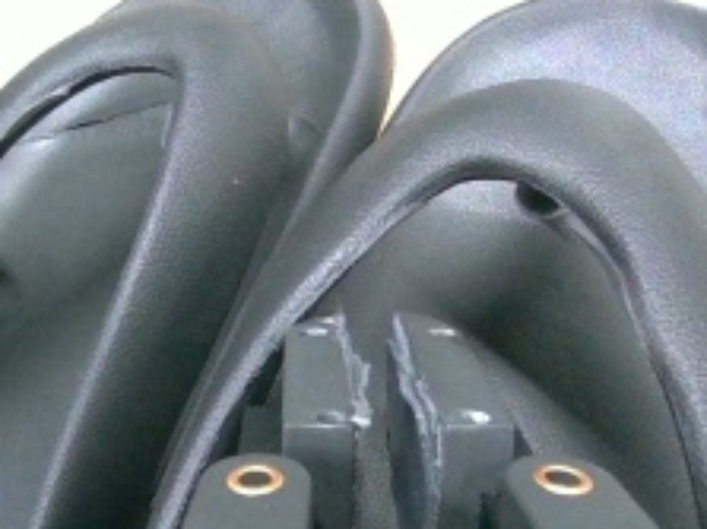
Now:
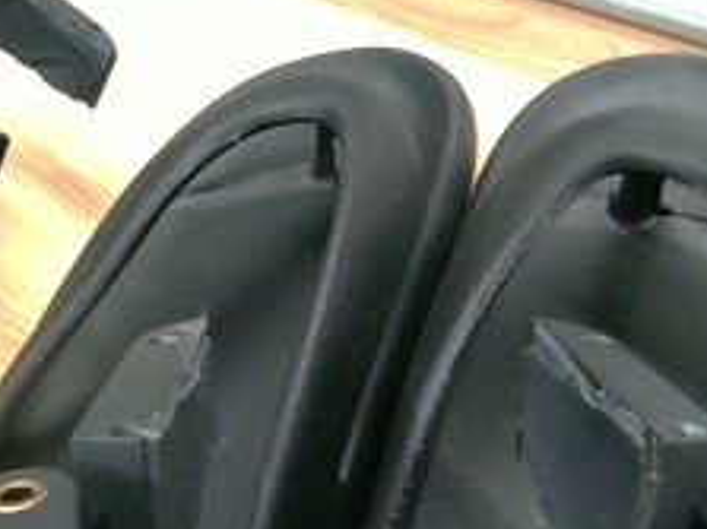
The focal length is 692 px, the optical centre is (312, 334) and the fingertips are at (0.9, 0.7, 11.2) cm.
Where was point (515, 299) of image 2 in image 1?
[385, 291]
